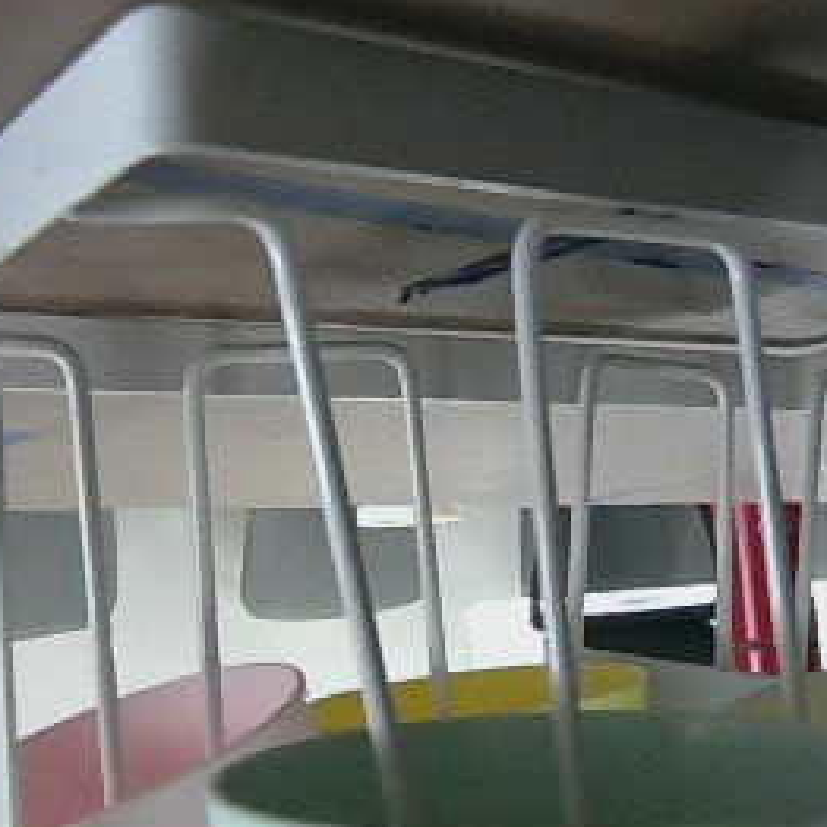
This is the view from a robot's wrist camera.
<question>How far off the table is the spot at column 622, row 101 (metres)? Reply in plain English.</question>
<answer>Relative to the table, the height of the spot at column 622, row 101 is 0.000 meters.</answer>
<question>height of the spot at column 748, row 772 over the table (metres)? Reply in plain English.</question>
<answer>The spot at column 748, row 772 is 0.084 meters above the table.</answer>
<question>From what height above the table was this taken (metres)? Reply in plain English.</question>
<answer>The camera is 0.063 meters above the table.</answer>
